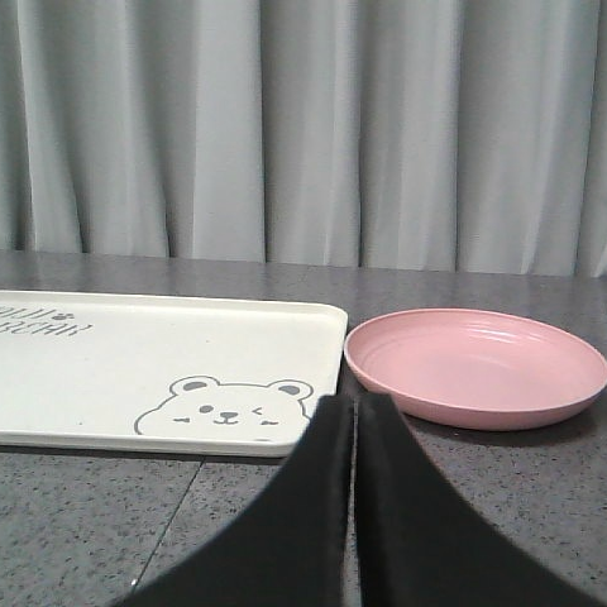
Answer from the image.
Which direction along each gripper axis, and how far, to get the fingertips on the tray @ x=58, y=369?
8.9 inches to the left / 6.5 inches down / 13.2 inches forward.
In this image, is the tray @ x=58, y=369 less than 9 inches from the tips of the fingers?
No.
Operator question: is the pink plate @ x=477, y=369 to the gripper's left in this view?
No.
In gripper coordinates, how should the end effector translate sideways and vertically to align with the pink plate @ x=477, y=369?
4.0 inches to the right / 6.9 inches down.
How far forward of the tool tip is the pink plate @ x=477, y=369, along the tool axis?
13.6 inches.
